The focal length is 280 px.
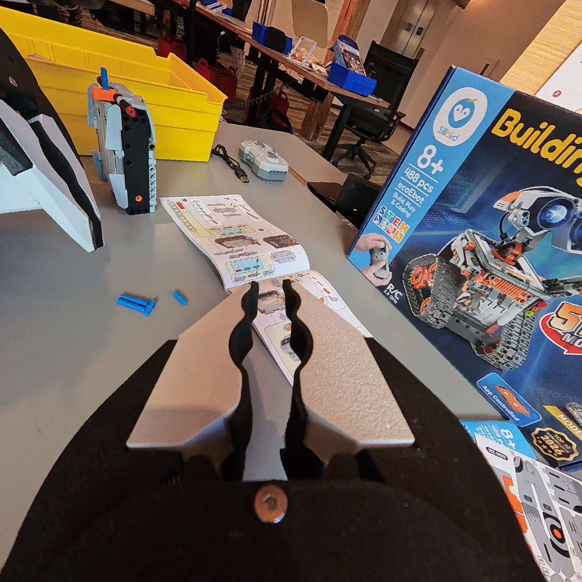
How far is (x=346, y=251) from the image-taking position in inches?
17.27

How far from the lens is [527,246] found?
0.257 metres

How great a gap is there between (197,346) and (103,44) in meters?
0.620

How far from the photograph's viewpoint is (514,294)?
0.270m

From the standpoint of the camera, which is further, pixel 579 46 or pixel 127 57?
pixel 127 57

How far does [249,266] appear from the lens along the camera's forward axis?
311mm

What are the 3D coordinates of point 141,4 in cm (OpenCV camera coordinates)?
(-61.8, -116.8, 119.5)

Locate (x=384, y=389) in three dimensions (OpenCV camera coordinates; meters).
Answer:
(0.025, 0.027, 0.077)

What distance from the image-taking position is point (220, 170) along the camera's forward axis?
49.2 centimetres

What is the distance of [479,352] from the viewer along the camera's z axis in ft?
0.989

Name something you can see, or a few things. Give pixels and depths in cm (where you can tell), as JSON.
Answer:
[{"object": "sticker sheet", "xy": [564, 524], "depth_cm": 22.8}, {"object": "single pin", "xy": [179, 297], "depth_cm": 25.7}, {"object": "assembly", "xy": [127, 150], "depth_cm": 28.1}, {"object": "black cable", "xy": [230, 161]}, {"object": "booklet", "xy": [230, 234], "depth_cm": 34.9}]

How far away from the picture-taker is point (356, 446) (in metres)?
0.062

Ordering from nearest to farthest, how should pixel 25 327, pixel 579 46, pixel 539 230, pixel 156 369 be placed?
pixel 156 369, pixel 25 327, pixel 539 230, pixel 579 46

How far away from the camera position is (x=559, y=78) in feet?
1.058

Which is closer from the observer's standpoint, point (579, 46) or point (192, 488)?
point (192, 488)

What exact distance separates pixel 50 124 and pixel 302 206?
351 mm

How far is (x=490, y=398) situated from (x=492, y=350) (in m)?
0.056
